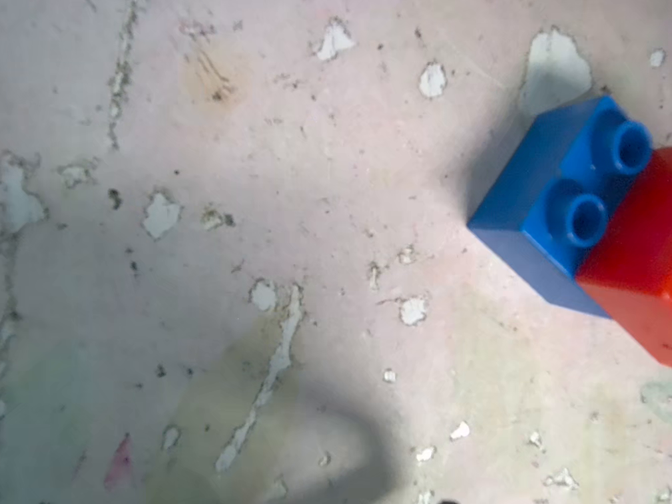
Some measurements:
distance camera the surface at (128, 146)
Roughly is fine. 82mm
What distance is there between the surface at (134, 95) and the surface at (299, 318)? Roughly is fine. 51mm
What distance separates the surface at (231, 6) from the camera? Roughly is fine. 84mm
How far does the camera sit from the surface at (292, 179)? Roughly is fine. 90mm
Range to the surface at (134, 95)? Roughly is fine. 81mm
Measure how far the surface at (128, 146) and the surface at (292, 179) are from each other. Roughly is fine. 31mm
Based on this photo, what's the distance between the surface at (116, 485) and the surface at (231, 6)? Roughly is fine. 89mm
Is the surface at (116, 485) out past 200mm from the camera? no
